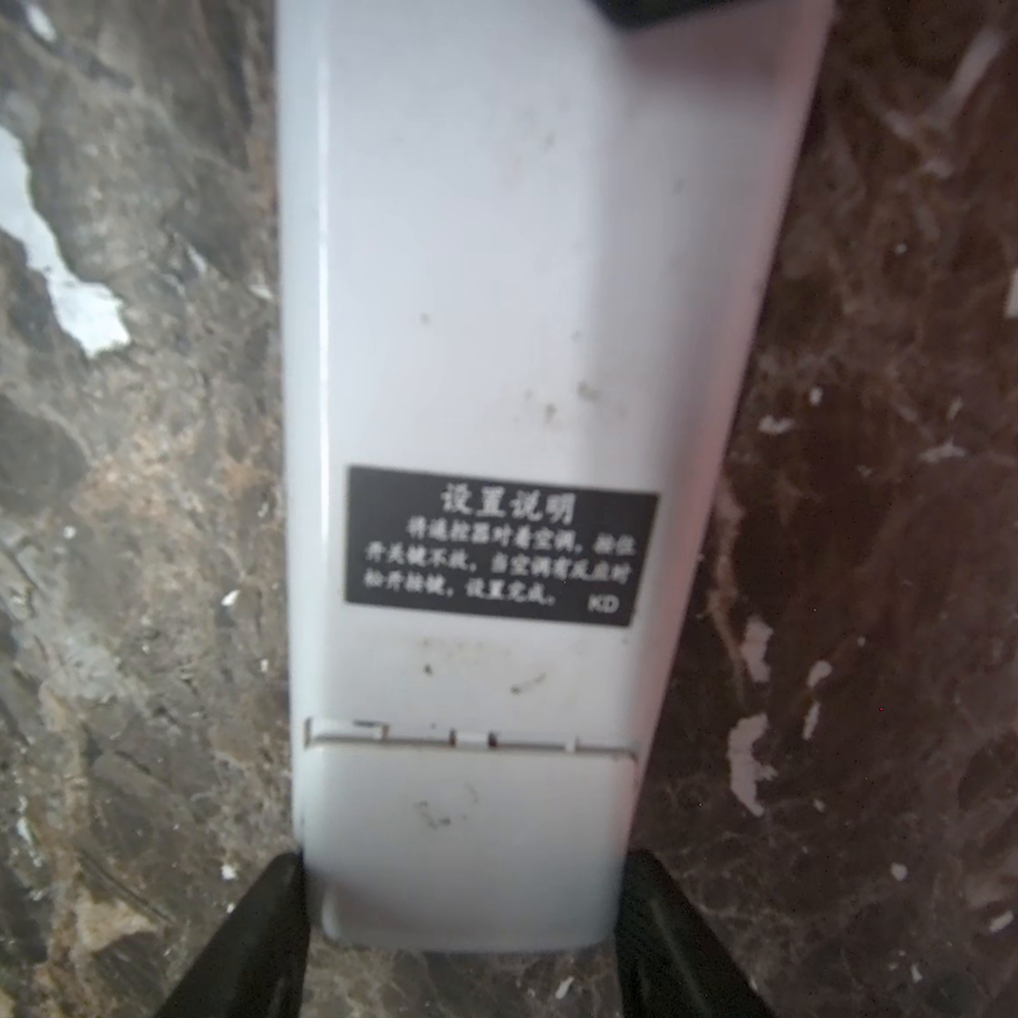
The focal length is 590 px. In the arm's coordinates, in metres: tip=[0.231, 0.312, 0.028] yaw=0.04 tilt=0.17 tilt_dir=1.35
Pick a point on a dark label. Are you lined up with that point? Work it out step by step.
Dark label: at (454, 543)
Going straight down, the gripper lands at: (449, 887)
Gap right in the picture: about 0.000 m
Gap up in the picture: about 0.055 m
Picture right, in the arm's axes = (cos(yaw), sin(yaw)) = (cos(0.04), sin(0.04)) = (0.999, 0.040)
Picture up, in the arm's axes = (-sin(yaw), cos(yaw)) = (-0.040, 0.999)
Move = gap right * picture right + gap up * picture up = 0.000 * (0.999, 0.040) + 0.055 * (-0.040, 0.999) = (-0.002, 0.055) m
New position = tip + move = (0.231, 0.312) + (-0.002, 0.055) = (0.229, 0.367) m
Length of the move = sqrt((-0.002)^2 + 0.055^2) = 0.055 m
Lined up (within 0.02 m)? 0.055 >= 0.02, so no
